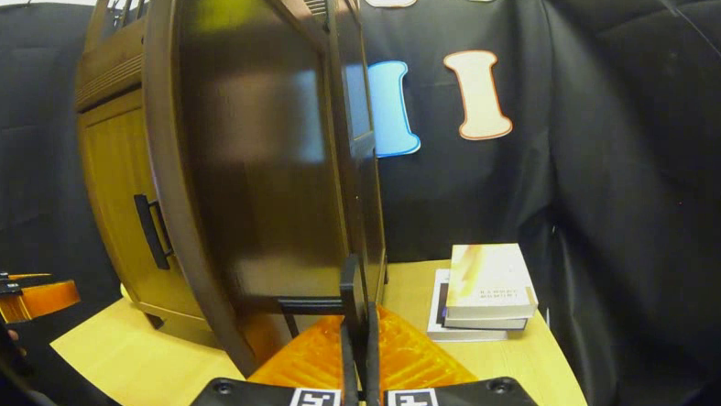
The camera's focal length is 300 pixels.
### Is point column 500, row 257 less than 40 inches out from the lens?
yes

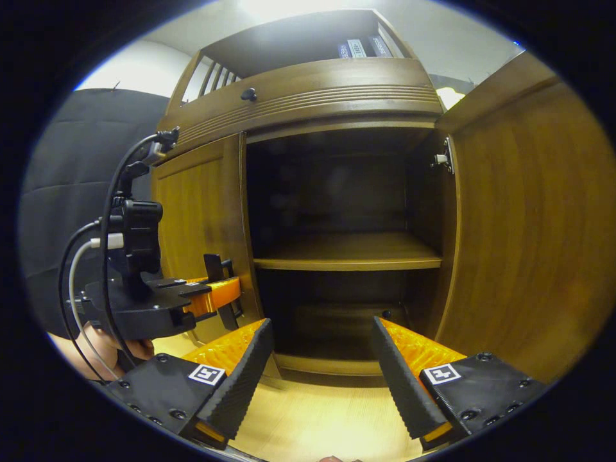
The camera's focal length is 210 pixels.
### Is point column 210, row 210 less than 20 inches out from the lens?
yes

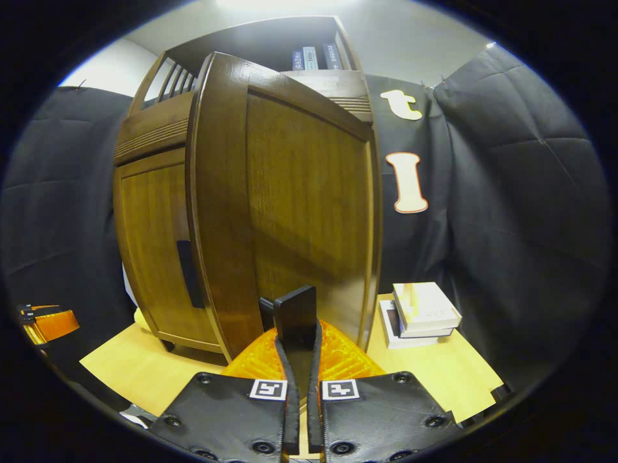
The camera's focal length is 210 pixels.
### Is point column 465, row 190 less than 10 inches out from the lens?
no

